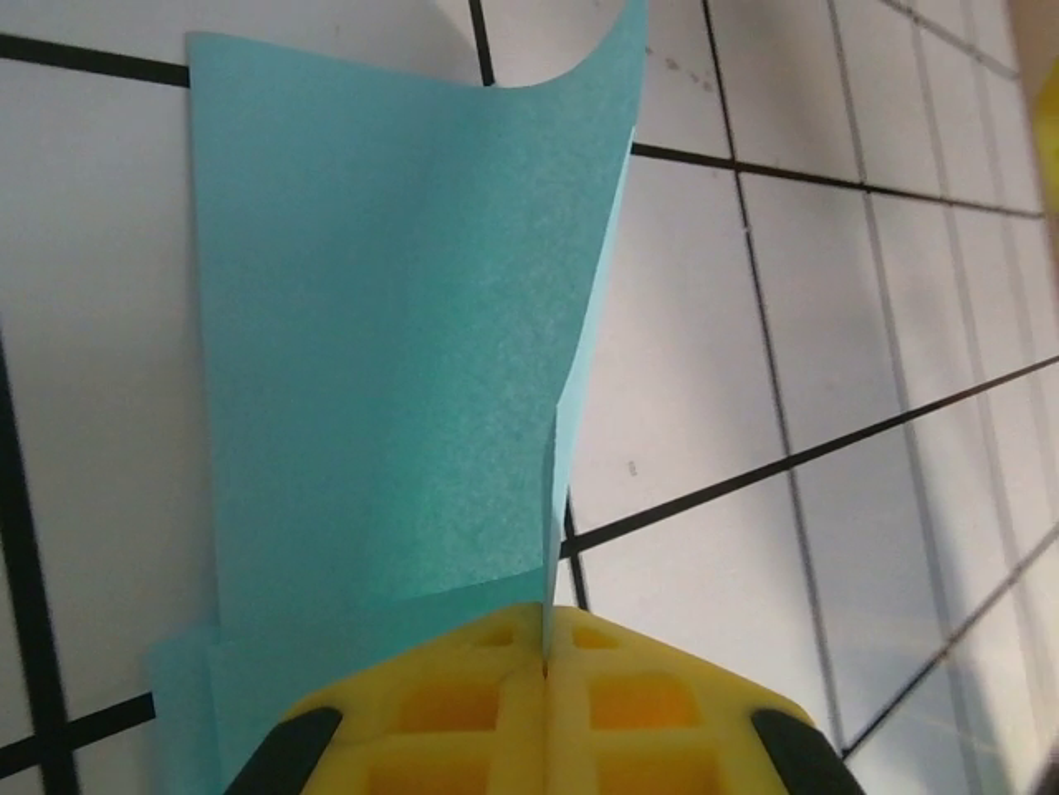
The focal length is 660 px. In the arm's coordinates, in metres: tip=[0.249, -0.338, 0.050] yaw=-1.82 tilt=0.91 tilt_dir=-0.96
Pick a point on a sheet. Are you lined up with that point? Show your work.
Sheet: pixel (397, 365)
Spot straight below the gripper: (394, 609)
Gap right in the image ≈ -0.002 m
Gap up in the image ≈ 0.047 m
Image right, in the arm's axes = (cos(yaw), sin(yaw)) = (cos(-1.82), sin(-1.82)) = (-0.247, -0.969)
Image up, in the arm's axes = (-sin(yaw), cos(yaw)) = (0.969, -0.247)
Move = gap right × image right + gap up × image up = -0.002 × (-0.247, -0.969) + 0.047 × (0.969, -0.247) = (0.046, -0.010) m
Target = tip + move = (0.249, -0.338) + (0.046, -0.010) = (0.295, -0.348) m
Length of the move = √(0.046² + (-0.010)²) = 0.047 m
Lined up (within 0.02 m)? 0.047 ≥ 0.02, so no
